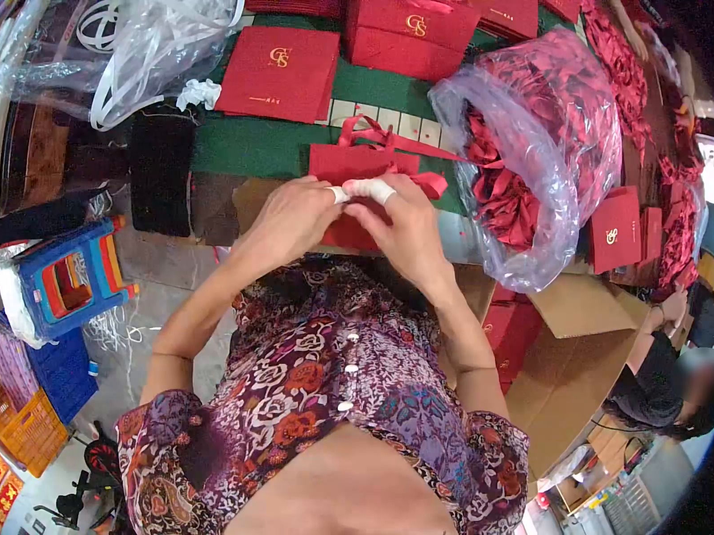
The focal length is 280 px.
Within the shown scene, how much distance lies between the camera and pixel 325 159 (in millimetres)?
322

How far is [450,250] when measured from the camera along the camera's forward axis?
1.321ft

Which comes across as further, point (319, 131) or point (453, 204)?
point (453, 204)

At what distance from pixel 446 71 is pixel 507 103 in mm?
91

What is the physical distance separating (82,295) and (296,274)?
110.7 cm

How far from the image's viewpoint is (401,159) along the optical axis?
0.334 meters

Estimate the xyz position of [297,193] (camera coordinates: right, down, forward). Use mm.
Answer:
(-57, -72, 257)

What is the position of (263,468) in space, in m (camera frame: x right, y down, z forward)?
(-0.063, 0.148, 0.152)

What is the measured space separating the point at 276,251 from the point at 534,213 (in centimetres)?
35.1

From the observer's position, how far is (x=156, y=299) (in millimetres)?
939

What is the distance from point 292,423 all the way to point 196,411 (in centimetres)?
11.0

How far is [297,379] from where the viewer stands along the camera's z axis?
230 mm

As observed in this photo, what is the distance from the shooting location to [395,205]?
26.2 centimetres

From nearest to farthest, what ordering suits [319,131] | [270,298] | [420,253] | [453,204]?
[420,253]
[319,131]
[453,204]
[270,298]

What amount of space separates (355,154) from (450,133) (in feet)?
0.465

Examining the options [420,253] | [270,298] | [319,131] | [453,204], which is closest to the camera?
[420,253]

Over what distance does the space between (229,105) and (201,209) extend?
0.160 meters

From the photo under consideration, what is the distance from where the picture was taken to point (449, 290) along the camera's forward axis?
30.4cm

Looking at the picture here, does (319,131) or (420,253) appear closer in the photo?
(420,253)

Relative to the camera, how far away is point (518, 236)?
1.158 feet

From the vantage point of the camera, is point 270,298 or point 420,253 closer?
point 420,253

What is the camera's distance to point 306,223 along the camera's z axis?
26.5 cm

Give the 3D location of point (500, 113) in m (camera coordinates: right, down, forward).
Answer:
(0.171, -0.173, 0.248)
